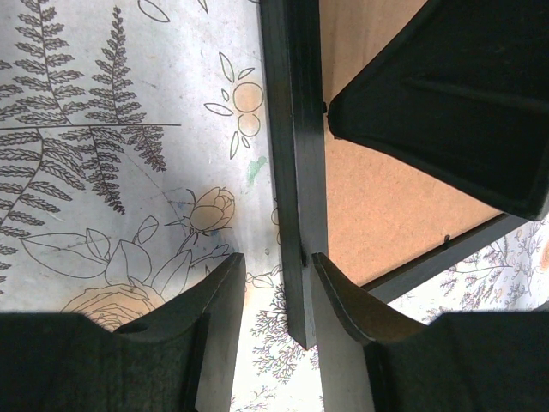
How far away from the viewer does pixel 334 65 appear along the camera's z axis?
0.147 metres

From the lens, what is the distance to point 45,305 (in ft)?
0.381

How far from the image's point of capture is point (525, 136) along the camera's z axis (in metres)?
0.087

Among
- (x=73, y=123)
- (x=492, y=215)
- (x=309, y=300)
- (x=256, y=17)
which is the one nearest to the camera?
(x=73, y=123)

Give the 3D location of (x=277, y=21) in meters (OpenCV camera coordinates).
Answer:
(0.001, -0.064, 0.127)

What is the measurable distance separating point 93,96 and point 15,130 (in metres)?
0.022

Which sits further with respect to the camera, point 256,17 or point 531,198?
point 256,17

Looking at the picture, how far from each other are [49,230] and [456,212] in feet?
0.703

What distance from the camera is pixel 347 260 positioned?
0.595 feet

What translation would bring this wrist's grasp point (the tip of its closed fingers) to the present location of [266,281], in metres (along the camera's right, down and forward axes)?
(-0.005, 0.013, 0.015)

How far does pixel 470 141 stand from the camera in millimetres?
98

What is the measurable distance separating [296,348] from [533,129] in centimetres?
14.5

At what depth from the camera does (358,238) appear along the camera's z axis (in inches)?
7.14

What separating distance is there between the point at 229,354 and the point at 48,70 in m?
0.096

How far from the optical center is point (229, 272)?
11.6cm

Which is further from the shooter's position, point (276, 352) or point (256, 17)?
point (276, 352)

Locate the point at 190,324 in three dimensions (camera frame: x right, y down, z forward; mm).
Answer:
(-17, 24, 74)

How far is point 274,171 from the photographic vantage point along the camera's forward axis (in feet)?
0.497

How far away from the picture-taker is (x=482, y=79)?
0.092 m

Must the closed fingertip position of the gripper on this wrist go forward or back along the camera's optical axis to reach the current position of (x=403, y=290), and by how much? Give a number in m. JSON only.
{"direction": "forward", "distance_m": 0.061}

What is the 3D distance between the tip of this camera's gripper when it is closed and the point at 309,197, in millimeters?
27

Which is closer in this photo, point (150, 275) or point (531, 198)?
point (531, 198)

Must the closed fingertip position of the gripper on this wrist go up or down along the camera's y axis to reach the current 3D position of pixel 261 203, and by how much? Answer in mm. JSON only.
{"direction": "up", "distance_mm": 21}

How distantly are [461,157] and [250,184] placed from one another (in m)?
0.077

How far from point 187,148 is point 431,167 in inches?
3.14

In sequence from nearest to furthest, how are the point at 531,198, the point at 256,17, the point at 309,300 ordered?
the point at 531,198 < the point at 256,17 < the point at 309,300

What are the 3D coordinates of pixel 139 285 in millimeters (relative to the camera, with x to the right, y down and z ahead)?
(-48, 28, 132)
